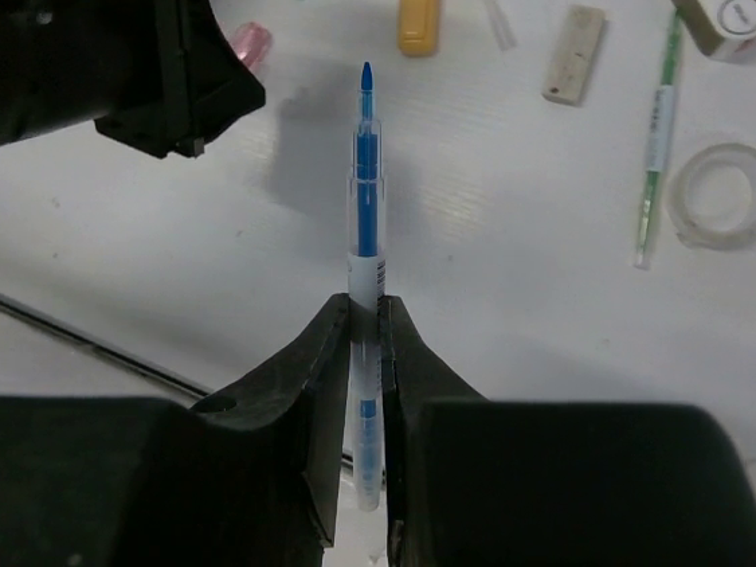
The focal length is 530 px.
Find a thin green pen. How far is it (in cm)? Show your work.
Location: (665, 97)
Edge pixels: (640, 267), (679, 16)
Apparent size = √((679 − 640)² + (267 − 16)²) = 254 px
Actual size ≈ 14.3 cm
Distance from the camera = focal length × actual size ÷ apparent size = 530 × 14.3 ÷ 254 = 29.8 cm
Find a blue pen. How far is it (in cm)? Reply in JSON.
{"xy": [367, 200], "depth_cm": 13.1}
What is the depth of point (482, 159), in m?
0.320
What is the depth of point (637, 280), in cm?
29.3
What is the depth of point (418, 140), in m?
0.331
